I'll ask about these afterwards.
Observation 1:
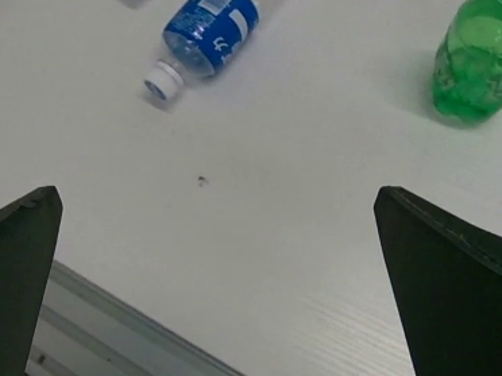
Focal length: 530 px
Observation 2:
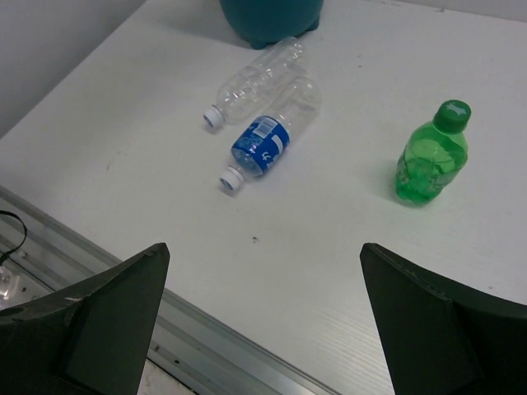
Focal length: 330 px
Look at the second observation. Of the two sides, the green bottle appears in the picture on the right.
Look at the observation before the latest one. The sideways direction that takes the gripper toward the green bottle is right.
